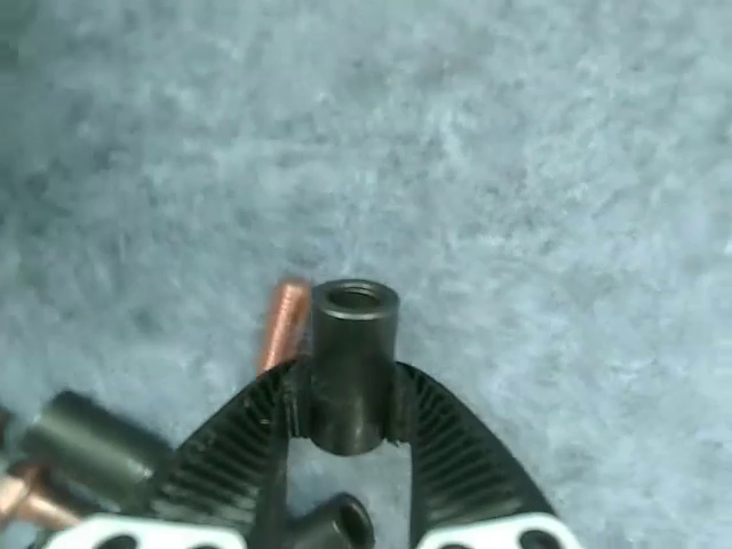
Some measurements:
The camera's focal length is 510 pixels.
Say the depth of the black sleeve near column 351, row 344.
Its depth is about 104 mm.

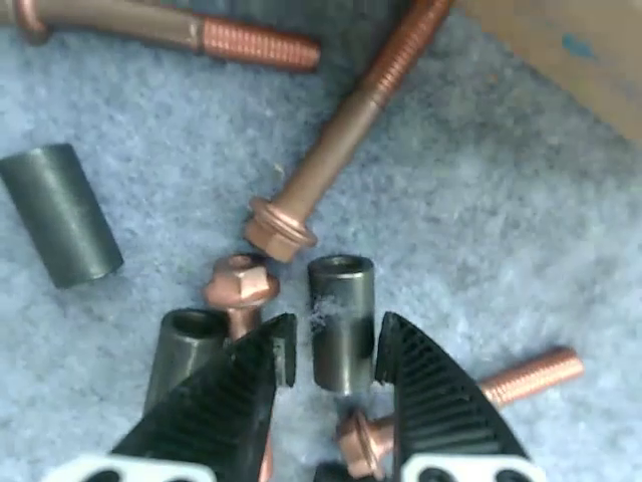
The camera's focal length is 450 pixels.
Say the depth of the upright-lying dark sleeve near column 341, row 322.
Its depth is about 116 mm.

